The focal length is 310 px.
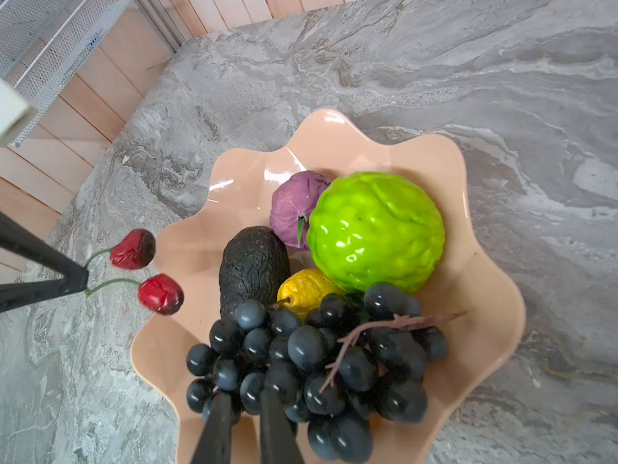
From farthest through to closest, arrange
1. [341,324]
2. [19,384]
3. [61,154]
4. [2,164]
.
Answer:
[61,154]
[2,164]
[19,384]
[341,324]

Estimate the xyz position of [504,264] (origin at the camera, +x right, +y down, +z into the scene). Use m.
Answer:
(0.119, 0.019, 0.228)

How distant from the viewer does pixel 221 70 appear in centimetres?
50.6

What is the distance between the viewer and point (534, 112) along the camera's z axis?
0.886 ft

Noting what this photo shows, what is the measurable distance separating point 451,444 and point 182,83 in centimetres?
61.0

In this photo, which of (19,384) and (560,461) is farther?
(19,384)

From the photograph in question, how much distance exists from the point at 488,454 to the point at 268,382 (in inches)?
5.10

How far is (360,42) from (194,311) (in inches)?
13.65

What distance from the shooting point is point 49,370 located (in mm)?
332

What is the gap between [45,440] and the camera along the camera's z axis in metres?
0.285

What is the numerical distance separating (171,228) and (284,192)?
0.385 feet

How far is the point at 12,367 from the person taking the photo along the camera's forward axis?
0.363m

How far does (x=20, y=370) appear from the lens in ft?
1.157

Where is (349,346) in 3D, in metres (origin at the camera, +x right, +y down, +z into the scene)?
(0.016, 0.048, 0.144)

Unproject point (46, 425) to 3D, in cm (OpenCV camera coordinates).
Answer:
(-29.8, 20.9, 29.4)

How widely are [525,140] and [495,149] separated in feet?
0.056

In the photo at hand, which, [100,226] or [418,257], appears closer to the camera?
[418,257]

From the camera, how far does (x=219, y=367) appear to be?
0.542 ft

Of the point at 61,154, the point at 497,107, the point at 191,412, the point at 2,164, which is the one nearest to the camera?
the point at 191,412

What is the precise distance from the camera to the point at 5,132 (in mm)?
140

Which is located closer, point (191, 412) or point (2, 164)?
point (191, 412)

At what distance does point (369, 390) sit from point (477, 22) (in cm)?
33.8

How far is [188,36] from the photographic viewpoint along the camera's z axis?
656 millimetres
